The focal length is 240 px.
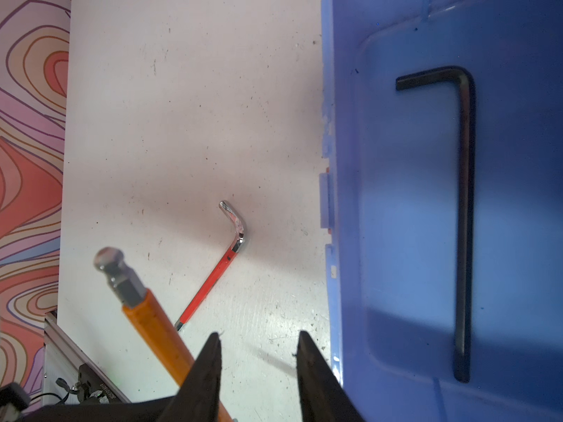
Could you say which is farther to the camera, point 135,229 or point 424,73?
point 135,229

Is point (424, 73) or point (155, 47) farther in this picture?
point (155, 47)

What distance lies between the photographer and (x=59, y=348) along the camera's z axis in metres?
0.48

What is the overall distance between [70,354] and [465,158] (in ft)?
2.35

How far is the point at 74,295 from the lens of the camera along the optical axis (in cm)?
44.7

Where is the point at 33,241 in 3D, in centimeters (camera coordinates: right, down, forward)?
(-57.0, 6.6, 47.8)

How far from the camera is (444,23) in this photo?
18.1 cm

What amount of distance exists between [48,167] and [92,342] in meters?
0.38

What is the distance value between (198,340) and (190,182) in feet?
0.62

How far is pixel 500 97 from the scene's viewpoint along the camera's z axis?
170mm

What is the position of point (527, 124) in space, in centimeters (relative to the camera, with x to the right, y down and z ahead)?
(15.0, -5.0, 16.6)

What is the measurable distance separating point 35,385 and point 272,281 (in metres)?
0.74

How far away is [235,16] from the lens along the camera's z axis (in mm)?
262

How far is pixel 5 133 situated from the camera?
0.42 metres

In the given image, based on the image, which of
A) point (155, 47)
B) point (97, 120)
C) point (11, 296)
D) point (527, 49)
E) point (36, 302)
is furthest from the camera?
point (36, 302)

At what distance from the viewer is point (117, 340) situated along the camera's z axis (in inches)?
14.80

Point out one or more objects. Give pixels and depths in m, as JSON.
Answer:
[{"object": "black hex key", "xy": [463, 219], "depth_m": 0.177}]

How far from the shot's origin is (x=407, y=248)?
19.2cm
